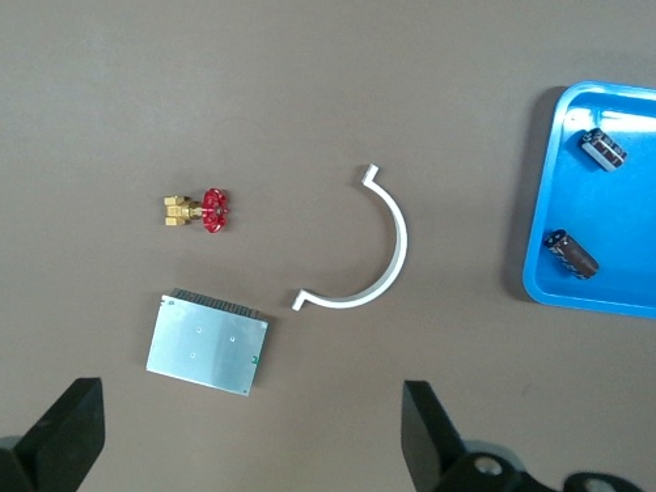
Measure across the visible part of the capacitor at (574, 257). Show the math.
Actual size: about 6.7 cm
Edges: (550, 233), (592, 275)
Size in pixels = sqrt((592 - 550)^2 + (275 - 233)^2) = 59 px
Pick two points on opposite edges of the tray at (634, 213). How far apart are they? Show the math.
Actual size: about 26.3 cm
Edges: (609, 312), (637, 88)
Size in pixels = sqrt((637 - 609)^2 + (312 - 88)^2) = 226 px
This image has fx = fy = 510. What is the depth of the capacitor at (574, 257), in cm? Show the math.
Distance from the camera = focal length * actual size / size in pixels = 510 * 6.7 / 59 = 57.9 cm
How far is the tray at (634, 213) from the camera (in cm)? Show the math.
Distance from the camera = focal length * actual size / size in pixels = 510 * 26.3 / 226 = 59.3 cm
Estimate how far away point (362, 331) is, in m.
0.643
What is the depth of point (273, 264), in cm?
63.4
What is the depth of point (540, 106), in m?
0.601
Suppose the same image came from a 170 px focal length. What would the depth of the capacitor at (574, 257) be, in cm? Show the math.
Distance from the camera = focal length * actual size / size in pixels = 170 * 6.7 / 59 = 19.3 cm
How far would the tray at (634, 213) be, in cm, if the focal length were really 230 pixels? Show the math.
Distance from the camera = focal length * actual size / size in pixels = 230 * 26.3 / 226 = 26.8 cm
